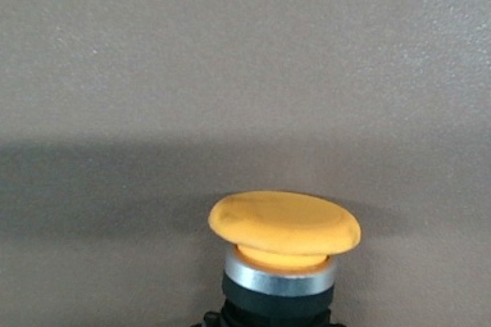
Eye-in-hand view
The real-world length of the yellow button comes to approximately 0.036 m.
